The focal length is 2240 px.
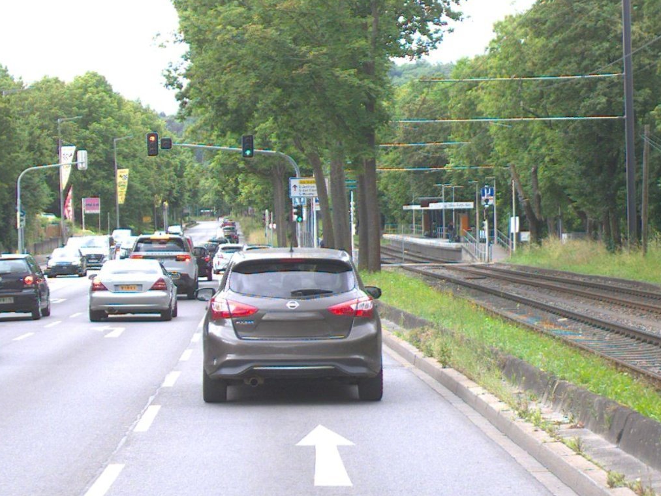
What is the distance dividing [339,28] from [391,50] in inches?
297

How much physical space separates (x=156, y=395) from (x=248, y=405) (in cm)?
229

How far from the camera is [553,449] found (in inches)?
630

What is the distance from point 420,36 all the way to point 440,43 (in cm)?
998

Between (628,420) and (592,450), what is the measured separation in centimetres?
50

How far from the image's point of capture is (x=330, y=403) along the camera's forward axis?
2182 cm

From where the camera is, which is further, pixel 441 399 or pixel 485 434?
pixel 441 399

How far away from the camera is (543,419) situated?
17.9 metres

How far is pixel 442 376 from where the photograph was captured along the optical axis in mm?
26371

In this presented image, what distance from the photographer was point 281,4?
6336cm

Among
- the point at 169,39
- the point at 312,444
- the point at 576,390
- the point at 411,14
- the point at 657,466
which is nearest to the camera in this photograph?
the point at 657,466

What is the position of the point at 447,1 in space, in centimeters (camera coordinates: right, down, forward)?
(371, -774, 7091)

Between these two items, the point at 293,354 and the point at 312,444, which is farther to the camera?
the point at 293,354

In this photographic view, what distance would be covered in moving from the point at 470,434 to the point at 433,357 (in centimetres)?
1100

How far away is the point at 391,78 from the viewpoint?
212 feet

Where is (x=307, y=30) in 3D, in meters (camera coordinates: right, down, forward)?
(-0.68, -6.33, 65.49)

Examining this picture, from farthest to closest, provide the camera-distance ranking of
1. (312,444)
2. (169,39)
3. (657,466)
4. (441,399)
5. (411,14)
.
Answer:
1. (411,14)
2. (169,39)
3. (441,399)
4. (312,444)
5. (657,466)

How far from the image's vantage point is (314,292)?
826 inches

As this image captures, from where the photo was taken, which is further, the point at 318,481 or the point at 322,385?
the point at 322,385

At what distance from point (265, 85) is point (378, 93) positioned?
3.23m

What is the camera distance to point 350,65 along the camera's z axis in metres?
65.7

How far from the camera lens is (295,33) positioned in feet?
208

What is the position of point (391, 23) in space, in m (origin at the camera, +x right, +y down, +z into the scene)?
(1.86, -6.84, 68.58)
